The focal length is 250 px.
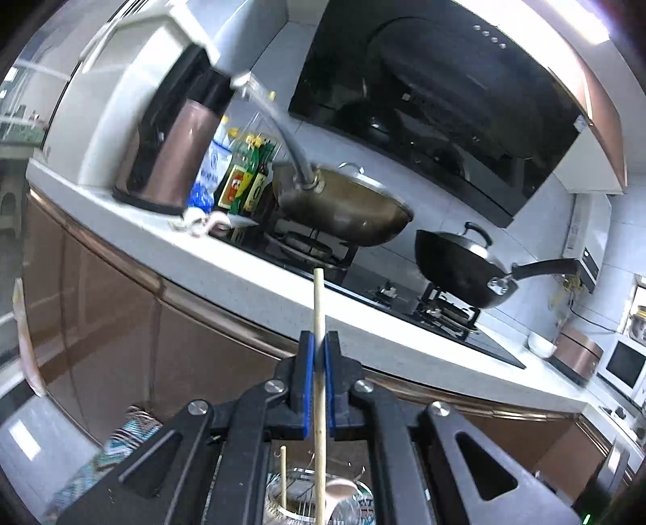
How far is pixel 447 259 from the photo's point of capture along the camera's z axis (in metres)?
0.494

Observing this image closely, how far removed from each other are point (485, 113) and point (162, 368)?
0.871 m

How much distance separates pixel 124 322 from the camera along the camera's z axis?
0.905 feet

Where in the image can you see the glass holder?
[299,503]

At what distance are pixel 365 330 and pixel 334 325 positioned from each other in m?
0.036

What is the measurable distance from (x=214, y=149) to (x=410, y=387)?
1.803 ft

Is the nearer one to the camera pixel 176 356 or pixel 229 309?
pixel 229 309

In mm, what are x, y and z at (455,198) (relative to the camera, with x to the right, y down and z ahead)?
(497, -271, 784)

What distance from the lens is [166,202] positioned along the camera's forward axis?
0.325 meters

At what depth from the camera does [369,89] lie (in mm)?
563

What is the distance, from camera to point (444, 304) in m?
0.595

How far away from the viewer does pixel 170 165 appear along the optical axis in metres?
0.302

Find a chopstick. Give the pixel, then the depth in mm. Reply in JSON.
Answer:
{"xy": [318, 311], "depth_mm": 126}

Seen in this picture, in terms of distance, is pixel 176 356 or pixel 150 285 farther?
pixel 176 356

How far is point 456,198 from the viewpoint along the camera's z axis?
0.785 metres

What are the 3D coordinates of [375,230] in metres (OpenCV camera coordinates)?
(0.112, -0.083, 0.483)

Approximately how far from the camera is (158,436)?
0.150ft

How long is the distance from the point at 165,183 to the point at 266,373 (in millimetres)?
312

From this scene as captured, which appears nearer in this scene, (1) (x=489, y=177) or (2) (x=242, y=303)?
(2) (x=242, y=303)
